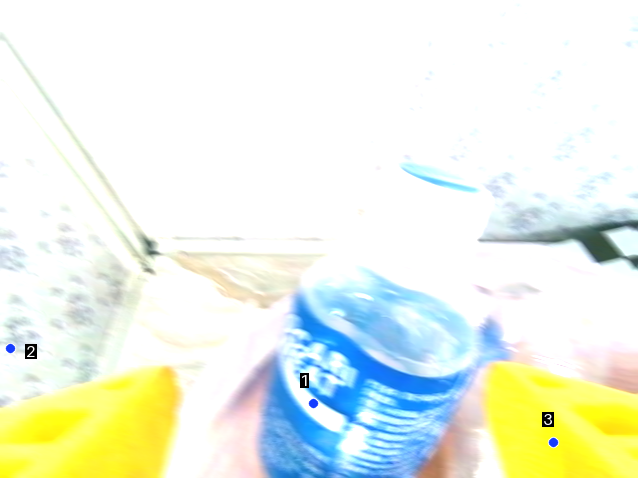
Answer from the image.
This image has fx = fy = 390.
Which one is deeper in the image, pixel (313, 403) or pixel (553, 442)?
pixel (313, 403)
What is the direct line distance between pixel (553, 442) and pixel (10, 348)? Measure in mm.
457
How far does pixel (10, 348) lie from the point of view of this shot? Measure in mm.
367
